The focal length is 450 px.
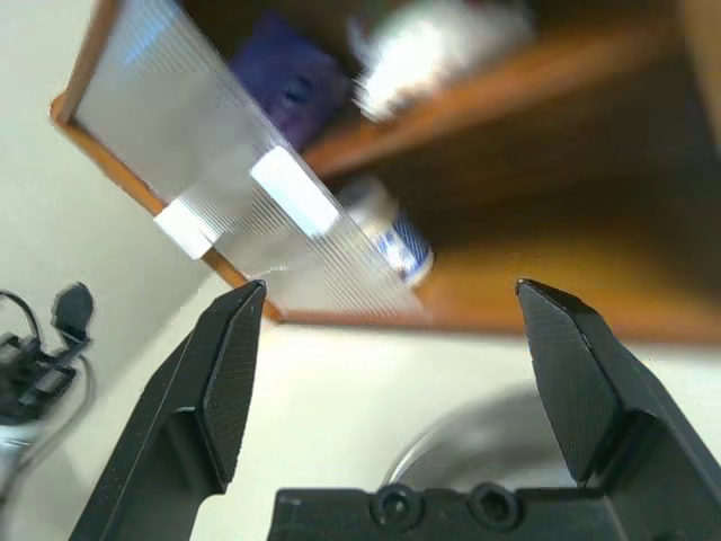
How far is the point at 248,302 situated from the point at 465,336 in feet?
0.941

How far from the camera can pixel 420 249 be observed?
1.351ft

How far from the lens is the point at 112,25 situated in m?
0.279

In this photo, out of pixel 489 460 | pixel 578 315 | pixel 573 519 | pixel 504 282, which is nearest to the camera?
pixel 573 519

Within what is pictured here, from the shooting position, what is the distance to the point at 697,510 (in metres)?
0.060

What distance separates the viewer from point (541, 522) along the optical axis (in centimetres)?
6.2

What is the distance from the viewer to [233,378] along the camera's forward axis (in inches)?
3.26

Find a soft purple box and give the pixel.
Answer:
(287, 73)

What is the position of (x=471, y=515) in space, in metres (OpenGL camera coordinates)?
(0.017, -0.035, -0.063)

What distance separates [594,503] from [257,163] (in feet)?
0.931

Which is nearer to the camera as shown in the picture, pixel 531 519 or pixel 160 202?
pixel 531 519

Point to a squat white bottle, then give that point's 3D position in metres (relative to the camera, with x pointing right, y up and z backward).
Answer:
(389, 231), at (0.030, 0.032, -0.375)

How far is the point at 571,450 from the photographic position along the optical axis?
0.082 meters

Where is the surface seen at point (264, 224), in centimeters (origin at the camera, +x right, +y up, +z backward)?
(-7.6, 3.7, -37.3)

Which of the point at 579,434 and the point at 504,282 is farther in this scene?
the point at 504,282

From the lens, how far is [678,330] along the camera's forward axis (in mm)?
243

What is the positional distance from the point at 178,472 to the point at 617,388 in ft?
0.234

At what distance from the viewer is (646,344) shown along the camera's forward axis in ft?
0.833

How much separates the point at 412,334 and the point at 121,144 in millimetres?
321
